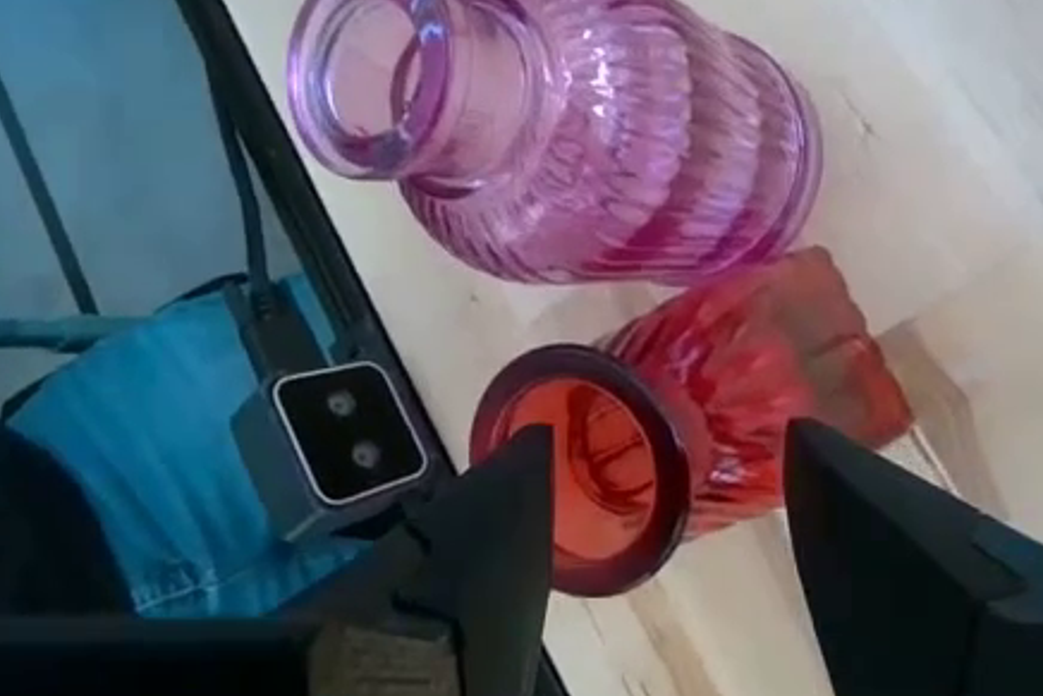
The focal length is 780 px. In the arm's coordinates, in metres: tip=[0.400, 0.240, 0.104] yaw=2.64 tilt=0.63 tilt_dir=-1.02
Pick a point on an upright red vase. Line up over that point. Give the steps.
Upright red vase: pixel (740, 407)
Going straight down, the gripper lands at: (678, 455)
Gap right in the picture ≈ -0.004 m
Gap up in the picture ≈ 0.003 m
Picture right, in the arm's axes = (cos(yaw), sin(yaw)) = (cos(2.64), sin(2.64)) = (-0.877, 0.481)
Picture up, in the arm's axes = (-sin(yaw), cos(yaw)) = (-0.481, -0.877)
Move = gap right × picture right + gap up × picture up = -0.004 × (-0.877, 0.481) + 0.003 × (-0.481, -0.877) = (0.002, -0.005) m
Goal = tip + move = (0.400, 0.240) + (0.002, -0.005) = (0.402, 0.235) m
Distance to move = √(0.002² + (-0.005)²) = 0.005 m
Already lined up (within 0.02 m)? 0.005 < 0.02, so yes
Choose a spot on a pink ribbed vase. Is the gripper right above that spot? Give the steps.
Pink ribbed vase: pixel (560, 106)
Going straight down, the gripper lands at: (678, 455)
Gap right in the picture ≈ -0.021 m
Gap up in the picture ≈ 0.051 m
Picture right, in the arm's axes = (cos(yaw), sin(yaw)) = (cos(2.64), sin(2.64)) = (-0.877, 0.481)
Picture up, in the arm's axes = (-sin(yaw), cos(yaw)) = (-0.481, -0.877)
Move = gap right × picture right + gap up × picture up = -0.021 × (-0.877, 0.481) + 0.051 × (-0.481, -0.877) = (-0.006, -0.055) m
Goal = tip + move = (0.400, 0.240) + (-0.006, -0.055) = (0.394, 0.185) m
Distance to move = √((-0.006)² + (-0.055)²) = 0.055 m
Lined up (within 0.02 m)? 0.055 ≥ 0.02, so no
